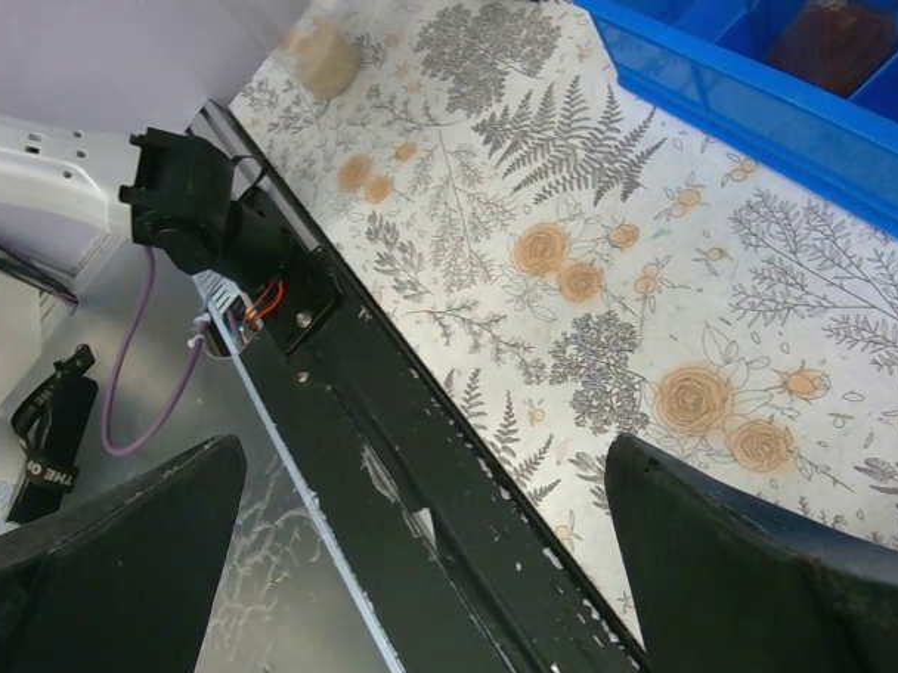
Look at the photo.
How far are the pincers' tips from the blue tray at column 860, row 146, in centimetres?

About 25.0 cm.

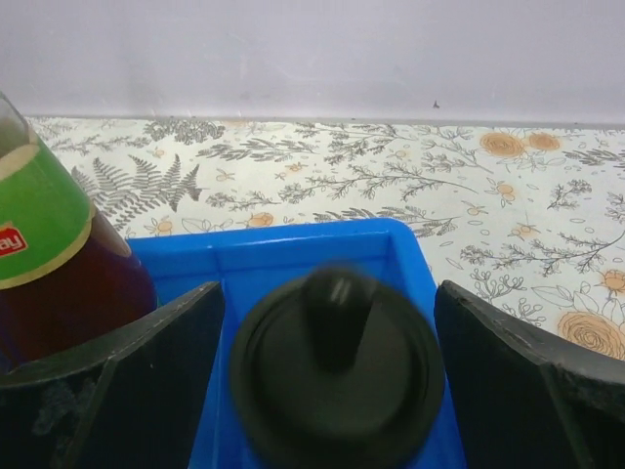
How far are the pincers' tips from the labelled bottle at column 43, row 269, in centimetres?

About 8.6 cm.

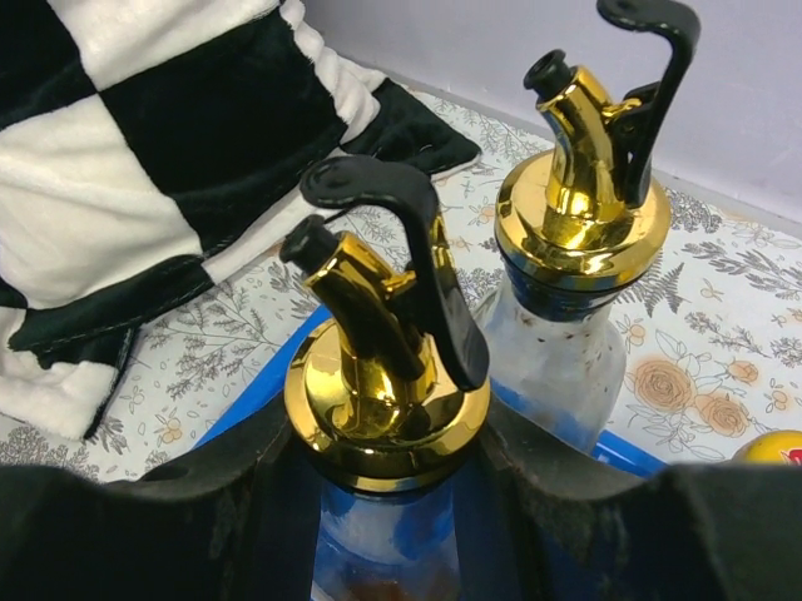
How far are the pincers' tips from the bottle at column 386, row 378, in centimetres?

About 6.5 cm.

